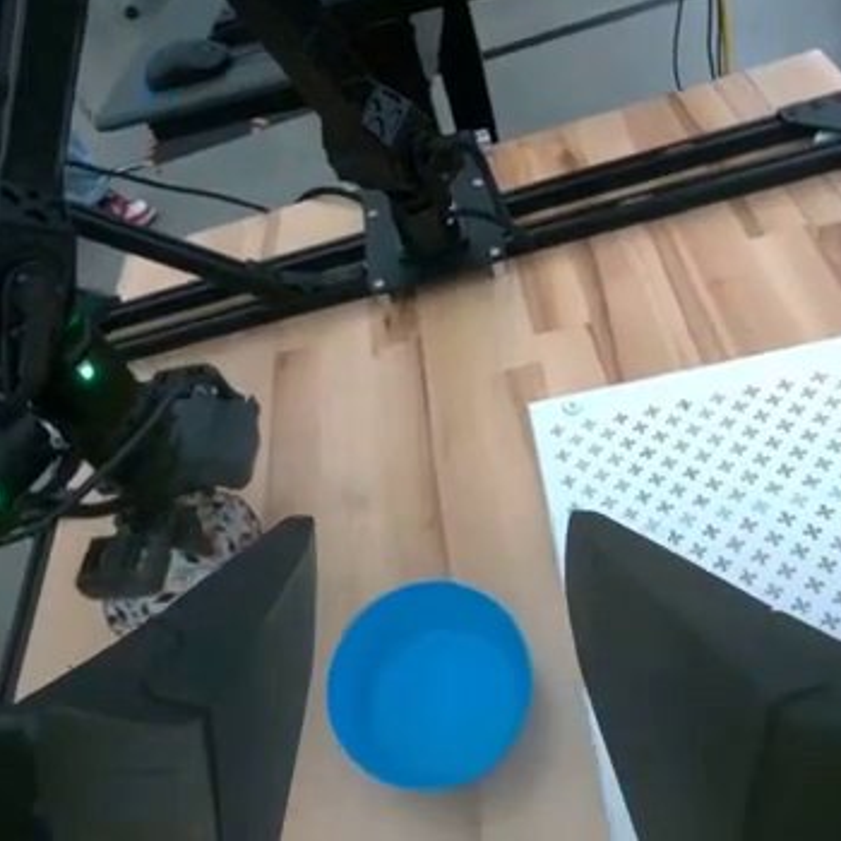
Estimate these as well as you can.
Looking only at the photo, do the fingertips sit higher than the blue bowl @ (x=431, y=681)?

Yes

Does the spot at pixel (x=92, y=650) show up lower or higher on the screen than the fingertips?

Lower

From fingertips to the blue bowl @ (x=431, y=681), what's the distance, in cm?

Around 40.0 cm

